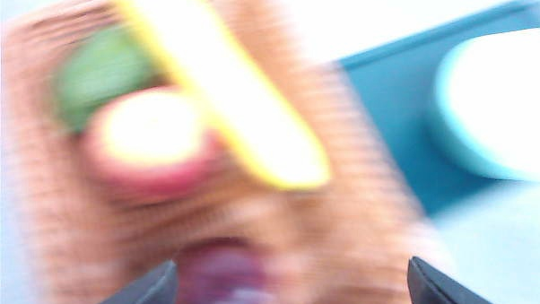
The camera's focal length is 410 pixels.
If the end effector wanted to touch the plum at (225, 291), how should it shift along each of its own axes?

3.7 centimeters to the left; 6.4 centimeters down; 7.6 centimeters forward

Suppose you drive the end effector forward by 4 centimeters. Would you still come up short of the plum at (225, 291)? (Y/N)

Y

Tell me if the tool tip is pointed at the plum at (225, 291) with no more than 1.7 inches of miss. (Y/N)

N

